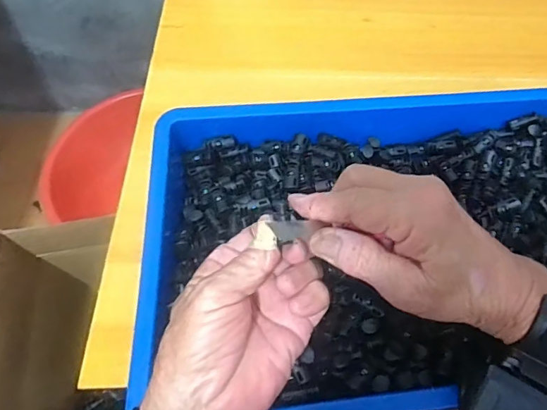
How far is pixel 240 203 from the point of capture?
15.39 inches

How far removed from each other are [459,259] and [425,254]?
0.78 inches

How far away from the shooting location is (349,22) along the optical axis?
1.725 ft

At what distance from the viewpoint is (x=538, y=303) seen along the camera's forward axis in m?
0.251

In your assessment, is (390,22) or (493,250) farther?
(390,22)

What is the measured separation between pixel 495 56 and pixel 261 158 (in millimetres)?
311

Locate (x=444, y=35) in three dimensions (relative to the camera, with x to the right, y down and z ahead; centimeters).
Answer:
(20.3, -20.1, 50.9)

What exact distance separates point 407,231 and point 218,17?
1.318ft

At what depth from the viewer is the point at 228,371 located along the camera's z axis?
0.271 m

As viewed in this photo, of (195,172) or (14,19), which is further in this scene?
(14,19)

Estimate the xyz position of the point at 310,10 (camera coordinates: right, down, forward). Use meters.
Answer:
(0.047, -0.236, 0.545)

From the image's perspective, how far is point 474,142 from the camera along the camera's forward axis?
16.13 inches

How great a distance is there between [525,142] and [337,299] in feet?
0.744

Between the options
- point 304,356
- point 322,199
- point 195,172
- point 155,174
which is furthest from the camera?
point 195,172

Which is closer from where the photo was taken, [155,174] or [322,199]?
[322,199]

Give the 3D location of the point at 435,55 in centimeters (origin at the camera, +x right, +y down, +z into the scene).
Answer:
(18.8, -17.3, 49.8)

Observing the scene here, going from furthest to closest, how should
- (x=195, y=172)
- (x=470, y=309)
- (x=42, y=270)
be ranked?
(x=42, y=270)
(x=195, y=172)
(x=470, y=309)

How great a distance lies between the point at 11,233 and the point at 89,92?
0.473 meters

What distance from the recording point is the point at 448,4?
1.735 ft

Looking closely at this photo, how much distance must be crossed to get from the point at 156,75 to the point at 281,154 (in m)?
0.176

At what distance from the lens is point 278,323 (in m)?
0.301

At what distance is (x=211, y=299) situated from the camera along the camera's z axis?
273 mm

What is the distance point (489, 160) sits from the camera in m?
0.397
